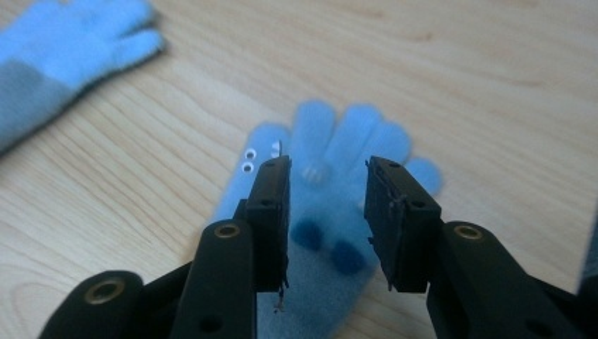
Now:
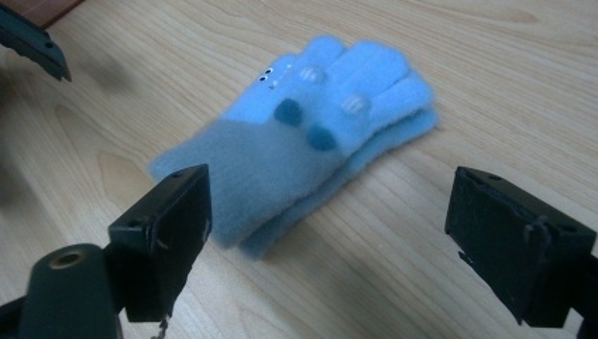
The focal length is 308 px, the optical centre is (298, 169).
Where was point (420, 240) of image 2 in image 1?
[134, 147]
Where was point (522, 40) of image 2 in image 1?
out of view
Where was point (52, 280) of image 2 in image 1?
on the gripper
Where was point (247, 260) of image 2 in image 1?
out of view
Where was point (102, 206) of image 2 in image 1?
out of view
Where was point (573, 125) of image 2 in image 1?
[276, 45]
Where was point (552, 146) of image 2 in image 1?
[257, 63]
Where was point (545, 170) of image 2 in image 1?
[247, 81]
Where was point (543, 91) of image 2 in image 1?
[262, 20]
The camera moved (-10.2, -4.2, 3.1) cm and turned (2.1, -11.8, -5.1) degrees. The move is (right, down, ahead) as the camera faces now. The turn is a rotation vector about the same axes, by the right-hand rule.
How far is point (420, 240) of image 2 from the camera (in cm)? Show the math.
Same point in image 1: (134, 147)
Lens distortion: small
Corrected for the turn = (134, 147) rotated by (-2.1, 11.8, 5.1) degrees = (210, 149)
Parallax in x = 210 - 420 = -210 px
Pixels from centre = 210 - 298 = -88 px
Depth = (focal length · move right - pixels from centre · move ahead) / parallax = (308 · (-10.2) - (-88) · 3.1) / (-210) = (-3141.6 - (-272.8)) / (-210) = -2868.8 / (-210) = 13.7 cm
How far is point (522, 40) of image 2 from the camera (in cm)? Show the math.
Same point in image 1: out of view, so can't triangulate
Depth ≈ 17.2 cm
